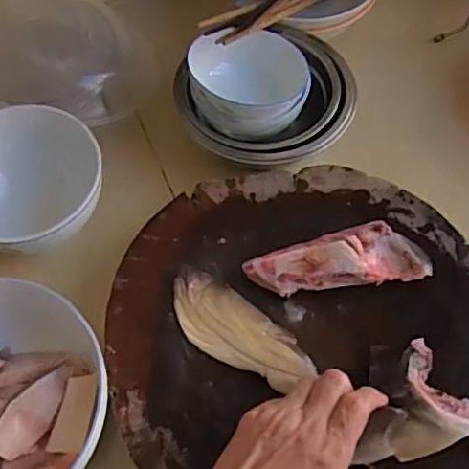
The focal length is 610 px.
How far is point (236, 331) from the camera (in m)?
0.453
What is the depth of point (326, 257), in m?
0.480
